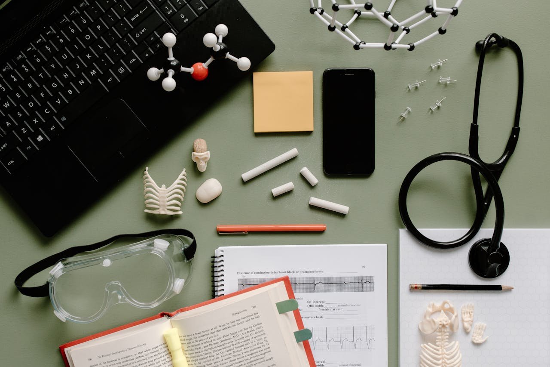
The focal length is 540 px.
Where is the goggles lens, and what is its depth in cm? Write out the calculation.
Location: (119, 279)
Edges: (50, 297), (189, 262)
Apparent span = √((189 − 50)² + (297 − 262)²) = 143 px
Real span ≈ 18.2 cm
Depth = focal length × real span ÷ apparent span = 540 × 18.2 ÷ 143 = 68.7 cm
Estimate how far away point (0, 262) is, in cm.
69.1
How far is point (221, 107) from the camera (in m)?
0.693
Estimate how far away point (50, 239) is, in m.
0.689
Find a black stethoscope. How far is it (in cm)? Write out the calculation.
Location: (486, 248)
Edges: (469, 266), (498, 35)
Apparent span = √((498 − 469)² + (266 − 35)²) = 233 px
Real span ≈ 29.5 cm
Depth = focal length × real span ÷ apparent span = 540 × 29.5 ÷ 233 = 68.4 cm
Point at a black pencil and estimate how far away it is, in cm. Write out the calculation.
Location: (459, 286)
Edges: (408, 286), (513, 288)
Apparent span = √((513 − 408)² + (288 − 286)²) = 105 px
Real span ≈ 13.5 cm
Depth = focal length × real span ÷ apparent span = 540 × 13.5 ÷ 105 = 69.4 cm
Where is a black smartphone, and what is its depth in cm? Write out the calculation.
Location: (348, 121)
Edges: (348, 69), (348, 174)
Apparent span = 174 − 69 = 105 px
Real span ≈ 13.5 cm
Depth = focal length × real span ÷ apparent span = 540 × 13.5 ÷ 105 = 69.4 cm
